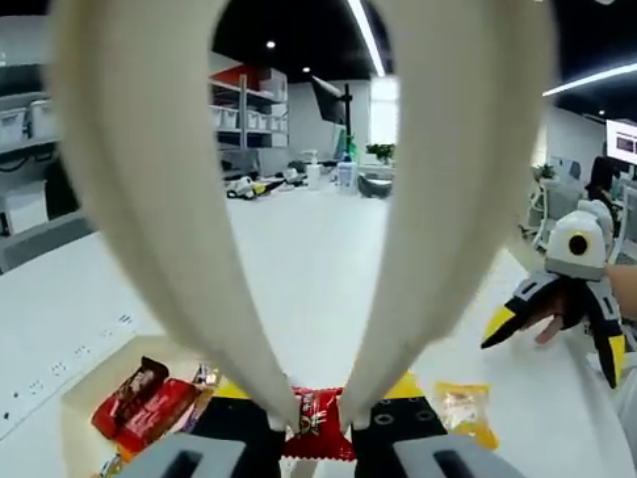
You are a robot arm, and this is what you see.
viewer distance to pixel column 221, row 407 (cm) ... 7
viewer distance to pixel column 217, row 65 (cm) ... 311
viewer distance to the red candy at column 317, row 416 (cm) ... 9
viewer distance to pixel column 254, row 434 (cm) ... 6
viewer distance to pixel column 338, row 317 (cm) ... 33
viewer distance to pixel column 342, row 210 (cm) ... 88
